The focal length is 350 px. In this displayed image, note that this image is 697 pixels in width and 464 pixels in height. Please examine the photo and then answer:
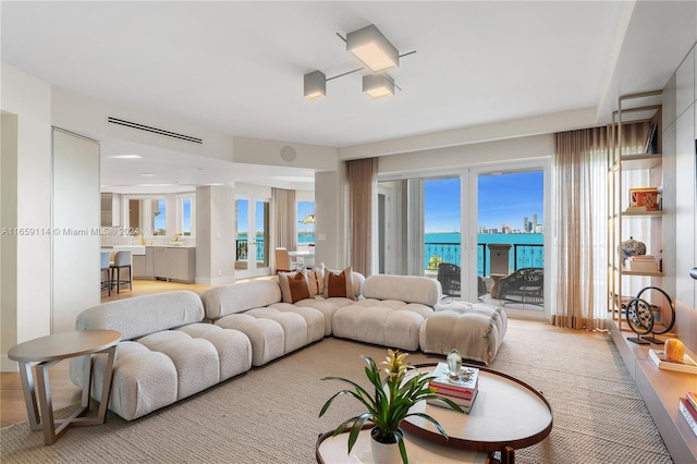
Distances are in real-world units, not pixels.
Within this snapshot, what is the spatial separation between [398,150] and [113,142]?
153 inches

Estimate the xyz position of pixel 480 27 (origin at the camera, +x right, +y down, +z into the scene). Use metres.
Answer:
(0.94, -1.45, 2.48)

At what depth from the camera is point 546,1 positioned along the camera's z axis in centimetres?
220

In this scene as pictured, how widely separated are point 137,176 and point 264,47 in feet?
17.8

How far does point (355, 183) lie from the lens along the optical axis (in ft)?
20.7

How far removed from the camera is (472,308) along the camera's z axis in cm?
378

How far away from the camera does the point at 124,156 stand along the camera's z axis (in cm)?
495

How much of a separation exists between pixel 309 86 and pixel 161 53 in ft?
4.02

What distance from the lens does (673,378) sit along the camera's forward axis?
2262 mm

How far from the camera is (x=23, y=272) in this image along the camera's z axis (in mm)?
3195

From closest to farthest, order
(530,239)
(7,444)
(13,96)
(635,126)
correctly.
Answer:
1. (7,444)
2. (13,96)
3. (635,126)
4. (530,239)

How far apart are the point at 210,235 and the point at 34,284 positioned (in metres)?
4.76

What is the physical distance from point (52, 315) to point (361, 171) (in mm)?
4636

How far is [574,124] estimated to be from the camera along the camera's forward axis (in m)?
4.27

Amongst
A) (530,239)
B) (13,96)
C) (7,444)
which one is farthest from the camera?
(530,239)

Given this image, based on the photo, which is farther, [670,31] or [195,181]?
[195,181]

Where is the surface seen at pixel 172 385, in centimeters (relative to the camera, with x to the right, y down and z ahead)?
(-121, 106, 241)

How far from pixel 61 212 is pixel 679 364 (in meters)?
5.44

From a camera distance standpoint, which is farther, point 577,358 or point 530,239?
point 530,239

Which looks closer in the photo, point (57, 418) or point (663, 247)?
point (57, 418)

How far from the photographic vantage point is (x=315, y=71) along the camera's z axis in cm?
316

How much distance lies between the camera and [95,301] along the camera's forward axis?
4.03 m

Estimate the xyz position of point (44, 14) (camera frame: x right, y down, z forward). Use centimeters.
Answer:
(-202, -144, 231)
